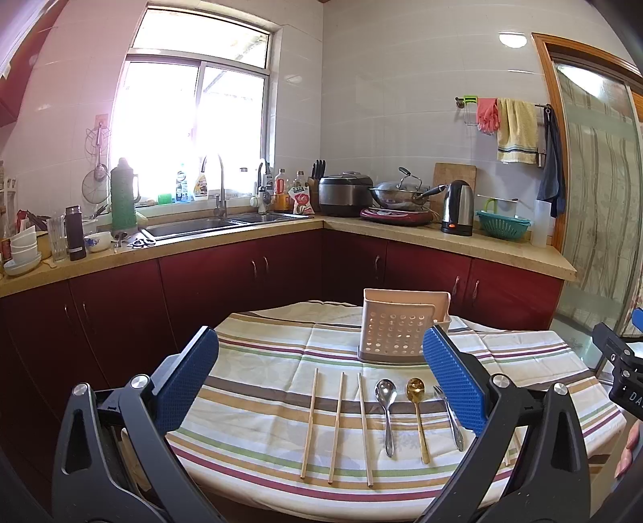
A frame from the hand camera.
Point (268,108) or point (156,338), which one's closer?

point (156,338)

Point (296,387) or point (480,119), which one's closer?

point (296,387)

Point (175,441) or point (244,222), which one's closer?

point (175,441)

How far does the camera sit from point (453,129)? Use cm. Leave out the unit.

114.3

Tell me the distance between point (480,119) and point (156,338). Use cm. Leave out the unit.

171.3

